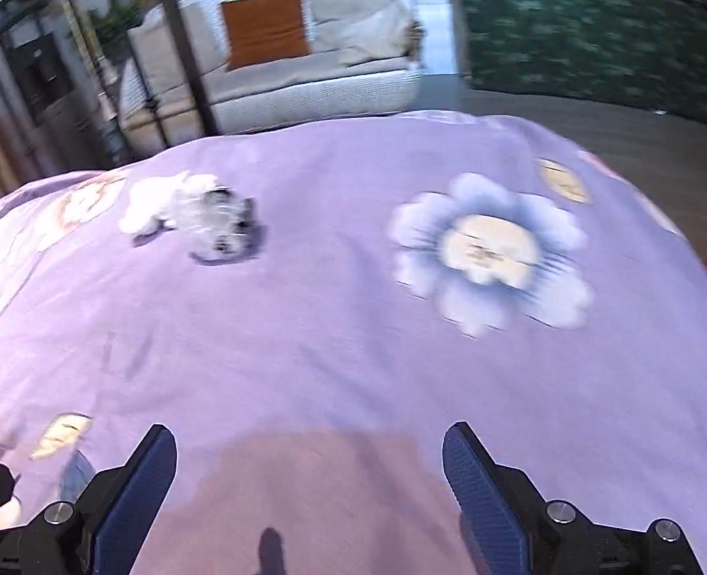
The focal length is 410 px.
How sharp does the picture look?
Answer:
Slightly soft and blurry
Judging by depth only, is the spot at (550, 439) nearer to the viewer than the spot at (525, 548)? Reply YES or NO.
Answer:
NO.
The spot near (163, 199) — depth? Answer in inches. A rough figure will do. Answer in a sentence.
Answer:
The camera is separated from the spot near (163, 199) by 13 inches.
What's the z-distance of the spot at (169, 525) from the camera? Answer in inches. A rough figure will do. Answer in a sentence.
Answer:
In this image, the depth of the spot at (169, 525) is roughly 6 inches.
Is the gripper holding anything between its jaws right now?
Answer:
No, it's empty
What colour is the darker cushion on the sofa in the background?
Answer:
Orange
